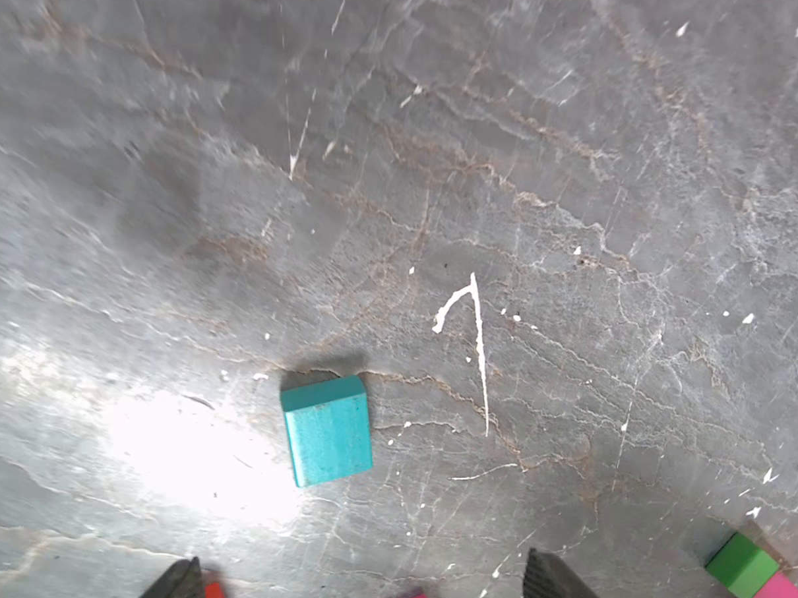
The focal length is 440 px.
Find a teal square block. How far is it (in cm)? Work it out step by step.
Pixel: (328, 430)
Endpoints: (287, 435), (369, 420)
Size in pixels = √((369 - 287)² + (435 - 420)²) = 83 px
Physical size ≈ 2.9 cm
Depth = focal length · physical size / size in pixels = 440 · 2.9 / 83 = 15.4 cm
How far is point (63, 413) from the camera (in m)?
0.14
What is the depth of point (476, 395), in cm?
18.6
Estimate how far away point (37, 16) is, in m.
0.11
